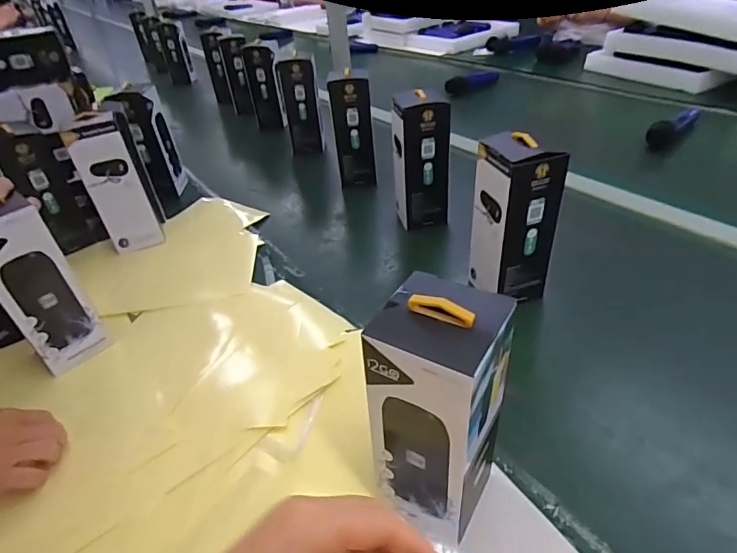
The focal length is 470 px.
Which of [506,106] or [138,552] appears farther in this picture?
[506,106]

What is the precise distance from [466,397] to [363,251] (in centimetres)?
67.8

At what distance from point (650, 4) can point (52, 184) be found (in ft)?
5.013

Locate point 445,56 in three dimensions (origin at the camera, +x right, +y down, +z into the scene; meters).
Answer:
(0.300, -0.859, 1.819)

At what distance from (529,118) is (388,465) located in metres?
1.438

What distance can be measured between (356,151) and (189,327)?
473 mm

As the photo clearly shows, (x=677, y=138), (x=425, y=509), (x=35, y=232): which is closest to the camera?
(x=425, y=509)

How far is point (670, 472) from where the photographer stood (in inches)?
16.94

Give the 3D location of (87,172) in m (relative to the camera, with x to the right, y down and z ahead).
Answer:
(-0.425, -0.157, 0.705)

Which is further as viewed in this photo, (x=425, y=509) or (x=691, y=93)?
(x=691, y=93)

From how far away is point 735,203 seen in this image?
1.131 m

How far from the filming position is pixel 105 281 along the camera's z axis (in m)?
0.756

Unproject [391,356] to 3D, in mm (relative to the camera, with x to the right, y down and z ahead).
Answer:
(14, 49, 283)

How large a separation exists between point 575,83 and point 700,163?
49.7 centimetres

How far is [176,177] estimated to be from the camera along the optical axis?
0.955 meters

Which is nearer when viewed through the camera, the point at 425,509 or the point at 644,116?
the point at 425,509

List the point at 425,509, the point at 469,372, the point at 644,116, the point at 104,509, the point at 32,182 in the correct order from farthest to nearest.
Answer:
the point at 644,116, the point at 32,182, the point at 104,509, the point at 425,509, the point at 469,372

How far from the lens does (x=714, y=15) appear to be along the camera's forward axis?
1183mm

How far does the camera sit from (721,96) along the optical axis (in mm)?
1205

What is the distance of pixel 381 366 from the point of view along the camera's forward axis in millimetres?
293

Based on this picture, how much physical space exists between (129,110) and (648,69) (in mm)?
1391

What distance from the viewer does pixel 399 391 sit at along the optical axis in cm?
29.5

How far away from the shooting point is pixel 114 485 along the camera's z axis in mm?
424
